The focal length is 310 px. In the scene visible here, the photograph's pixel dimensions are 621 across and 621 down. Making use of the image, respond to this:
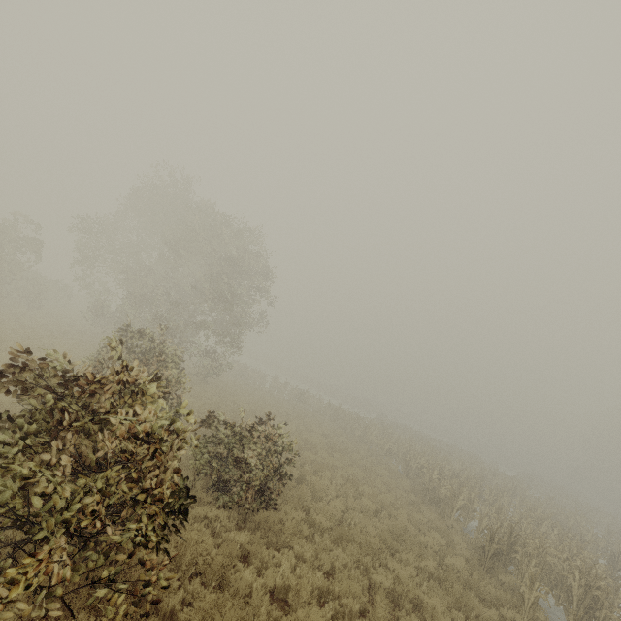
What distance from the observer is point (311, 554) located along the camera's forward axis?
7773mm

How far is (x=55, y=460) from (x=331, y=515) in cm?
876

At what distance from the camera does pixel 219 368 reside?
2220cm

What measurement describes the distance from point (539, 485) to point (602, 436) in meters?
25.1

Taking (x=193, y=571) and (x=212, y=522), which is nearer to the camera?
(x=193, y=571)

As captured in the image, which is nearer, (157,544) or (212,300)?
(157,544)

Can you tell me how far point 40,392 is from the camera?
171 inches

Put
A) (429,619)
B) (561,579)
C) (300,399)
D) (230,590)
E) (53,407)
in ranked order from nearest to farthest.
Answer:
(53,407)
(230,590)
(429,619)
(561,579)
(300,399)

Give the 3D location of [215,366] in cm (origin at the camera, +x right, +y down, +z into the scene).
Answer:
(-667, 393, 2189)

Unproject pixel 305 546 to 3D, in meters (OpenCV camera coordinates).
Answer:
(-0.13, 5.87, 7.72)

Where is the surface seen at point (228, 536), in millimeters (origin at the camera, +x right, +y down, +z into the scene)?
(-1905, 5242, 7215)

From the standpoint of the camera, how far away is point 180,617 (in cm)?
487

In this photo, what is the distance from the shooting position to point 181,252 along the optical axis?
2095 centimetres

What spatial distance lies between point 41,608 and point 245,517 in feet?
20.3

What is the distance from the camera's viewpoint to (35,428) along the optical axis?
4.00m

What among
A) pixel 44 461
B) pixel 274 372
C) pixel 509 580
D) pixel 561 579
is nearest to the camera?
pixel 44 461

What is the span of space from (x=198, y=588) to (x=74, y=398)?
4.12 m

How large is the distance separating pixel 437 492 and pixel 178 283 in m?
21.7

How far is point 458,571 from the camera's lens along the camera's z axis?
384 inches

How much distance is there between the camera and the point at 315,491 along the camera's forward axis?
11.5 meters

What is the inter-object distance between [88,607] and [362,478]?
12928mm

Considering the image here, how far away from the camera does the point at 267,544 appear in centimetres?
781

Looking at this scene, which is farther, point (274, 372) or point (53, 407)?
point (274, 372)
